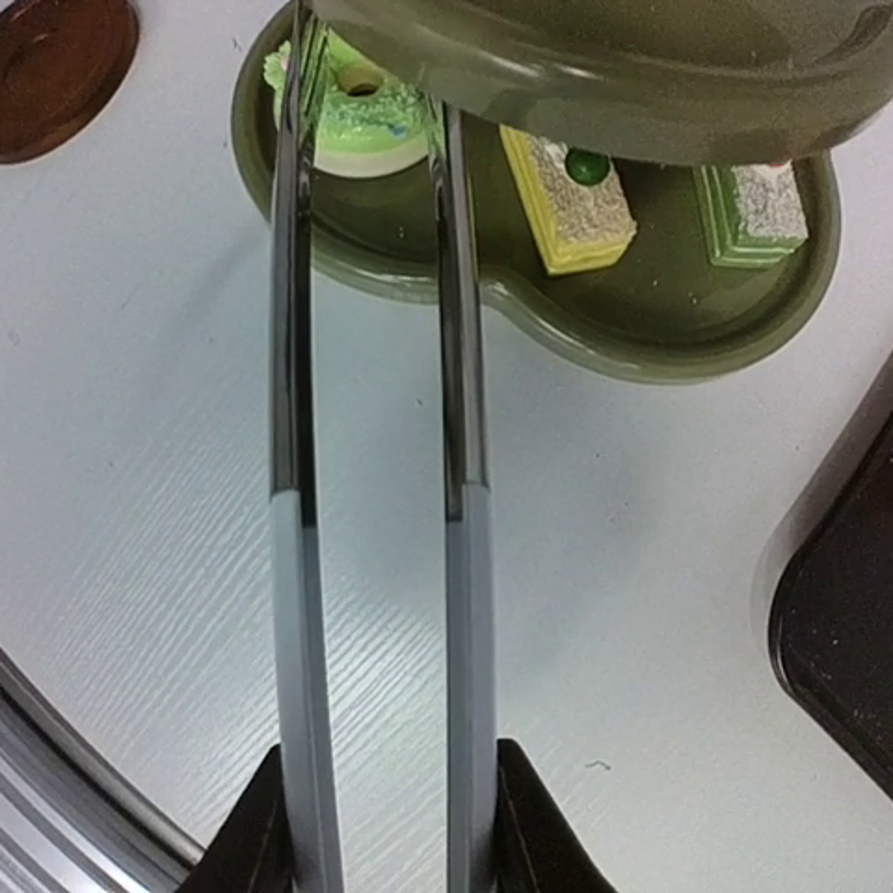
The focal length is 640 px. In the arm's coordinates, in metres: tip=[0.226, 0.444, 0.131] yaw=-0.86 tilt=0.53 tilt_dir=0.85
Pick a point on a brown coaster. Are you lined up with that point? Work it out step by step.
Brown coaster: at (43, 69)
Spot straight below the gripper: (427, 615)
Offset right in the picture: about -0.178 m
Offset up in the picture: about 0.248 m
Picture right, in the arm's axes = (cos(yaw), sin(yaw)) = (cos(-0.86), sin(-0.86)) = (0.652, -0.758)
Picture up, in the arm's axes = (-sin(yaw), cos(yaw)) = (0.758, 0.652)
Move = offset right * picture right + offset up * picture up = -0.178 * (0.652, -0.758) + 0.248 * (0.758, 0.652) = (0.072, 0.297) m
New position = tip + move = (0.226, 0.444) + (0.072, 0.297) = (0.298, 0.741) m
Distance to move = sqrt(0.072^2 + 0.297^2) = 0.306 m
Lined up (within 0.02 m)? 0.306 >= 0.02, so no
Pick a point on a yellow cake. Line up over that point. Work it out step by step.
Yellow cake: at (585, 227)
Spot straight below the gripper: (427, 615)
Offset right in the picture: about 0.054 m
Offset up in the picture: about 0.127 m
Picture right, in the arm's axes = (cos(yaw), sin(yaw)) = (cos(-0.86), sin(-0.86)) = (0.652, -0.758)
Picture up, in the arm's axes = (-sin(yaw), cos(yaw)) = (0.758, 0.652)
Move = offset right * picture right + offset up * picture up = 0.054 * (0.652, -0.758) + 0.127 * (0.758, 0.652) = (0.131, 0.042) m
New position = tip + move = (0.226, 0.444) + (0.131, 0.042) = (0.357, 0.486) m
Distance to move = sqrt(0.131^2 + 0.042^2) = 0.138 m
Already lined up (within 0.02 m)? 0.138 >= 0.02, so no
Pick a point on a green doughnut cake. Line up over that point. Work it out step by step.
Green doughnut cake: at (369, 129)
Spot straight below the gripper: (427, 615)
Offset right in the picture: about -0.015 m
Offset up in the picture: about 0.167 m
Picture right, in the arm's axes = (cos(yaw), sin(yaw)) = (cos(-0.86), sin(-0.86)) = (0.652, -0.758)
Picture up, in the arm's axes = (-sin(yaw), cos(yaw)) = (0.758, 0.652)
Move = offset right * picture right + offset up * picture up = -0.015 * (0.652, -0.758) + 0.167 * (0.758, 0.652) = (0.117, 0.120) m
New position = tip + move = (0.226, 0.444) + (0.117, 0.120) = (0.343, 0.564) m
Distance to move = sqrt(0.117^2 + 0.120^2) = 0.168 m
Already lined up (within 0.02 m)? 0.168 >= 0.02, so no
